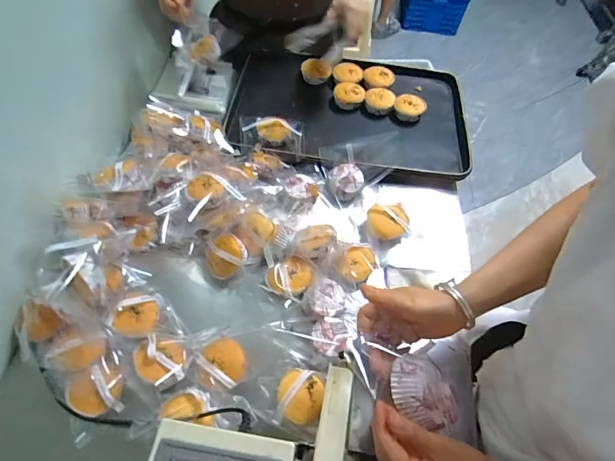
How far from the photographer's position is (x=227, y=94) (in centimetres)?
97.0

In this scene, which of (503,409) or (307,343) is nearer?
(503,409)

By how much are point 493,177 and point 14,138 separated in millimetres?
2054

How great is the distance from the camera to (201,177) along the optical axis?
2.260 feet

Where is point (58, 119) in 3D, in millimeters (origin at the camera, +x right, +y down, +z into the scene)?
(-726, -323, 1008)

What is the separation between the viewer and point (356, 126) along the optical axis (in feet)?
3.095

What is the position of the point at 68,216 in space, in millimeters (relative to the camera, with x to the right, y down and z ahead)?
(-429, -26, 622)

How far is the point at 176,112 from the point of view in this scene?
2.608 feet

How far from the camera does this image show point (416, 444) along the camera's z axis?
36.1cm

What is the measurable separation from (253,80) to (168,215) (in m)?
0.509

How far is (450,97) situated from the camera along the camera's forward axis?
98.8 cm

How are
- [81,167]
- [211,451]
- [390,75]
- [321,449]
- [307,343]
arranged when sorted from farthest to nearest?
1. [81,167]
2. [390,75]
3. [307,343]
4. [321,449]
5. [211,451]

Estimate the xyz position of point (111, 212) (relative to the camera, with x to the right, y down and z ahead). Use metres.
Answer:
(-0.367, -0.034, 0.652)

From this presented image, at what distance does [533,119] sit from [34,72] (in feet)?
7.545

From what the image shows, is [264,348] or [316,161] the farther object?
[316,161]

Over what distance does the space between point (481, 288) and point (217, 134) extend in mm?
583

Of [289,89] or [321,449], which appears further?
[289,89]

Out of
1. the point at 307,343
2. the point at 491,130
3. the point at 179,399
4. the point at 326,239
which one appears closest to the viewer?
the point at 179,399

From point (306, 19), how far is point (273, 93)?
0.708 ft

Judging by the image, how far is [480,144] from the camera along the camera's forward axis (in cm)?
205.5

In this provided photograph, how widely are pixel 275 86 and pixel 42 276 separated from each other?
0.738 m

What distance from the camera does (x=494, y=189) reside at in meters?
1.938

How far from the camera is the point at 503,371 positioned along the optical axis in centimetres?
44.0
